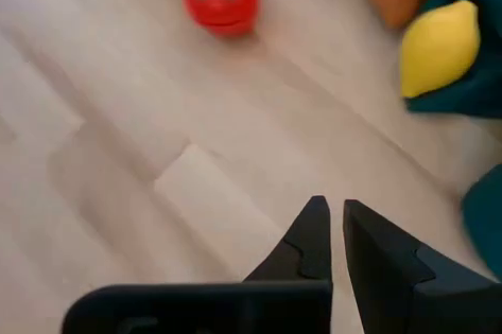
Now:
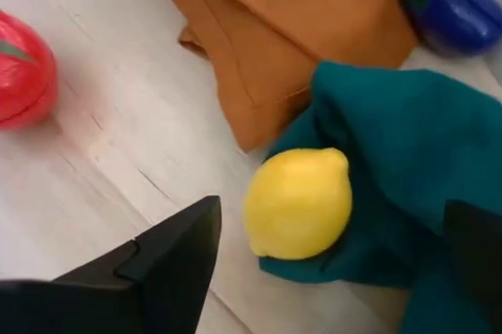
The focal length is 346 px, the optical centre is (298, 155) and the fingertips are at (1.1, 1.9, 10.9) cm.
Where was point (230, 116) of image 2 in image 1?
[380, 8]
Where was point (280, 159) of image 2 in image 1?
[423, 18]
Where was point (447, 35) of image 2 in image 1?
out of view
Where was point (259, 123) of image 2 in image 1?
[402, 7]
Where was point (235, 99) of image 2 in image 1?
out of view
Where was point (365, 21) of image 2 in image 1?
out of view
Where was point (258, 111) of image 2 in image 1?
out of view
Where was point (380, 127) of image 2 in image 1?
out of view
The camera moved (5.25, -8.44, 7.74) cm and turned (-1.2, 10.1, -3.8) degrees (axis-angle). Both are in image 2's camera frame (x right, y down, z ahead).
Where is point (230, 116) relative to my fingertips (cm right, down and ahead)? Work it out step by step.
Match in image 1: (380, 8)
Lens distortion: small
Without the rotation = (380, 8) rotated by (1.2, -10.1, 3.8) degrees = (328, 7)
Parallax in y = 7 - 116 = -109 px
Pixels from centre = 7 - 155 = -148 px
Depth = (focal length · move down - pixels from centre · move ahead) / parallax = (346 · (-8.44) - (-148) · 7.74) / (-109) = (-2920.24 - (-1145.52)) / (-109) = -1774.72 / (-109) = 16.3 cm
Right of the camera = (x - centre x) · depth / focal length = (230 - 298) · 16.3 / 346 = -3.2 cm
Down from the camera = (y - centre y) · depth / focal length = (116 - 155) · 16.3 / 346 = -1.8 cm
From the fingertips = (right, down, depth) - fingertips = (-3.2, -1.8, 16.3) - (1.1, 1.9, 10.9) = (-4.3, -3.7, 5.4) cm
If I closed now, would that point be between the fingertips? no
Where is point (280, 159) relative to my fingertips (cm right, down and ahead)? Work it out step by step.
Match in image 1: (423, 18)
Lens distortion: small
Without the rotation = (423, 18) rotated by (1.2, -10.1, 3.8) degrees = (367, 23)
Parallax in y = 23 - 159 = -136 px
Pixels from centre = 23 - 155 = -132 px
Depth = (focal length · move down - pixels from centre · move ahead) / parallax = (346 · (-8.44) - (-132) · 7.74) / (-136) = (-2920.24 - (-1021.68)) / (-136) = -1898.56 / (-136) = 14.0 cm
Right of the camera = (x - centre x) · depth / focal length = (280 - 298) · 14.0 / 346 = -0.7 cm
Down from the camera = (y - centre y) · depth / focal length = (159 - 155) · 14.0 / 346 = 0.2 cm
From the fingertips = (right, down, depth) - fingertips = (-0.7, 0.2, 14.0) - (1.1, 1.9, 10.9) = (-1.8, -1.7, 3.1) cm
If I closed now, would that point be between the fingertips? no
